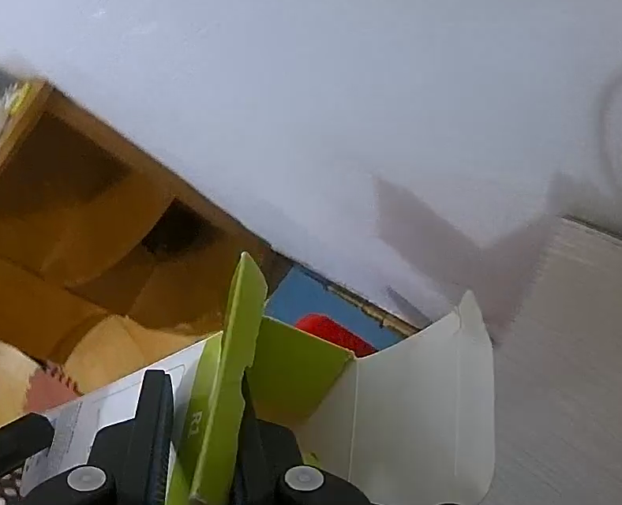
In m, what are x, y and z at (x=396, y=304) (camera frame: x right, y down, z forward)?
(0.152, 0.089, 0.843)

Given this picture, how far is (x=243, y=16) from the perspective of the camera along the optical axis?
21.4 cm

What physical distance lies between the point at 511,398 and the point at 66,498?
0.18 metres

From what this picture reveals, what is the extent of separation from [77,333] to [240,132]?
156.9 centimetres

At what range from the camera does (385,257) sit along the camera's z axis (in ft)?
1.83

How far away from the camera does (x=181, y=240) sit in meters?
1.43

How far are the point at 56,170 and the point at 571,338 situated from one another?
1.21 meters

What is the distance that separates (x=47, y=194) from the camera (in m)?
1.12

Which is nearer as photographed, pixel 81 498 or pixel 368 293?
pixel 81 498

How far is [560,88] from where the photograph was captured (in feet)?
0.46

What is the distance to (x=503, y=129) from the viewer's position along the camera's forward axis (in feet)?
0.61

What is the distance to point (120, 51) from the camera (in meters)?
0.37

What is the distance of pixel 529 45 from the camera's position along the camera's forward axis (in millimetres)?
132

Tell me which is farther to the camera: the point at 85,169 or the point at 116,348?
the point at 116,348

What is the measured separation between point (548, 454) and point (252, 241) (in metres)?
1.05

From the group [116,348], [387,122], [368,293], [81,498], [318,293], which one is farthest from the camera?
[116,348]

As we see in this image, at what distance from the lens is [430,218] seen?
33.7 centimetres

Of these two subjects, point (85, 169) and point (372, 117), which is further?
point (85, 169)

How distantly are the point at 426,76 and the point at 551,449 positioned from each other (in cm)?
15.7

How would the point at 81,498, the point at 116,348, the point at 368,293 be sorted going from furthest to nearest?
the point at 116,348, the point at 368,293, the point at 81,498

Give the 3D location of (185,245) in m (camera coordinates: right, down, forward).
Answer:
(-0.372, -0.023, 1.410)

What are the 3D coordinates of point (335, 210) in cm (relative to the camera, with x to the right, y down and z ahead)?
(2.5, -4.2, 48.7)

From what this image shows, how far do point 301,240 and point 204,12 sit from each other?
0.61m
